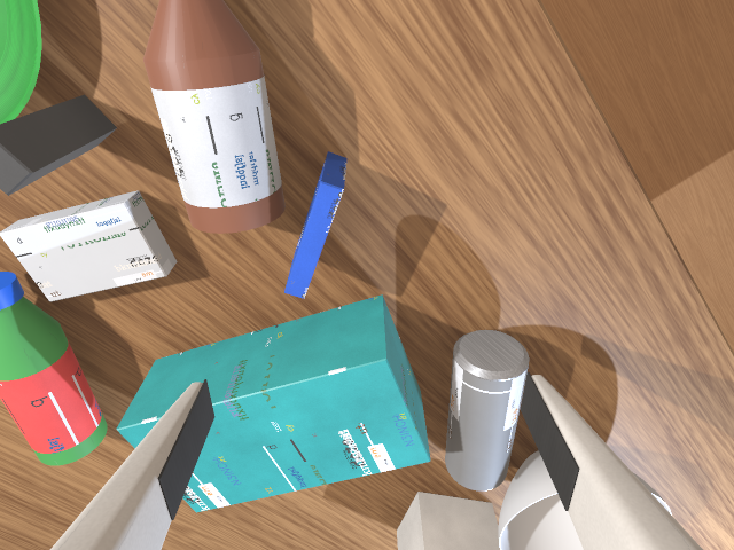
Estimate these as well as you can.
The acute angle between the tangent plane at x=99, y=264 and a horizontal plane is 0°.
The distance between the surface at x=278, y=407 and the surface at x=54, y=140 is 19.3 centimeters.
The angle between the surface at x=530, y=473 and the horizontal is 60°.
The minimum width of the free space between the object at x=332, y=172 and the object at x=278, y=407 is 4.7 centimeters.
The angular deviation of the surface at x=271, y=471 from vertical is 90°.
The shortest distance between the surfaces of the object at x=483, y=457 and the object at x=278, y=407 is 2.0 centimeters.
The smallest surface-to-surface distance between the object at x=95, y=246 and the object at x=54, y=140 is 3.1 centimeters.
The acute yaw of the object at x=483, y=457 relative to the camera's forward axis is 2°.
